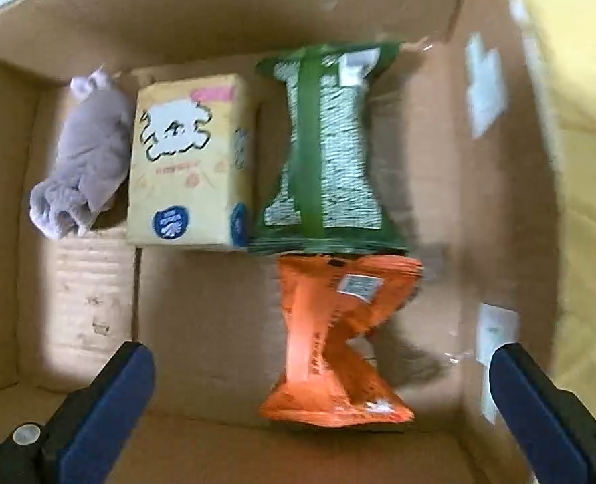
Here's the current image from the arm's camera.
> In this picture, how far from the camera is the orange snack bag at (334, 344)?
17.0 cm.
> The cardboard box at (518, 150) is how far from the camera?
13.4 cm.
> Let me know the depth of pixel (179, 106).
19.7 cm.
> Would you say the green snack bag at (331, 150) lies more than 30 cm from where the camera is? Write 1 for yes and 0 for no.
0
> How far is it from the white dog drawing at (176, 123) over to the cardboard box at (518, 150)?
15.9 cm.
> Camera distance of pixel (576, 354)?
19.8 cm.
